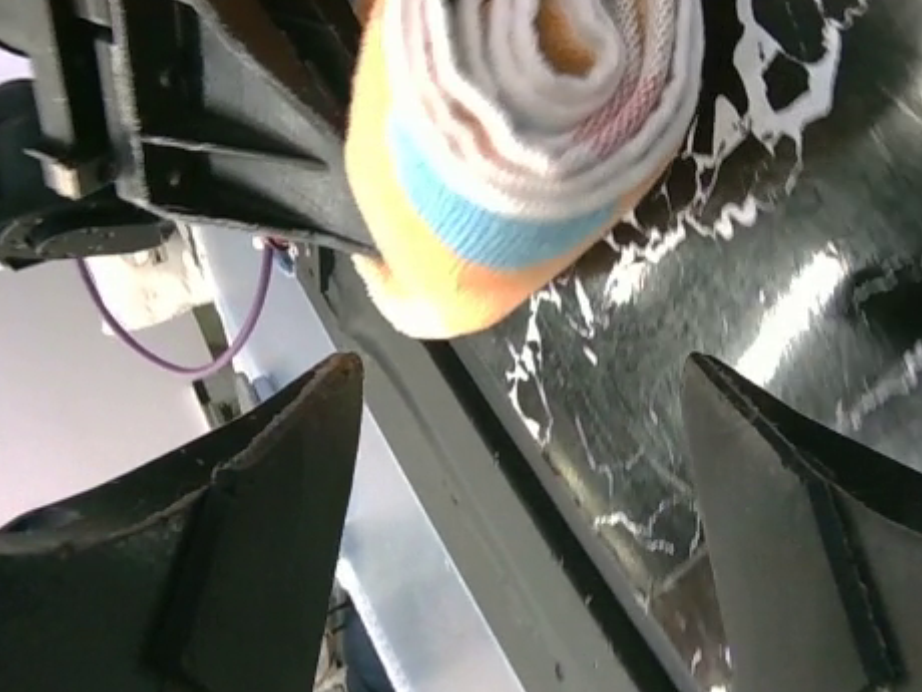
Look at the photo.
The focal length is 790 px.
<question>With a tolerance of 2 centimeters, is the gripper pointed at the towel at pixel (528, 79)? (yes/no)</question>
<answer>No</answer>
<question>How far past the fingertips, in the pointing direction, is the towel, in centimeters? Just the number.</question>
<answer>2.6</answer>
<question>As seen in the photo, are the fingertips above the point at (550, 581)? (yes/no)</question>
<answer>Yes</answer>
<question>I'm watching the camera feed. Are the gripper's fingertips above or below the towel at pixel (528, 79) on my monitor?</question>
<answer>Below</answer>
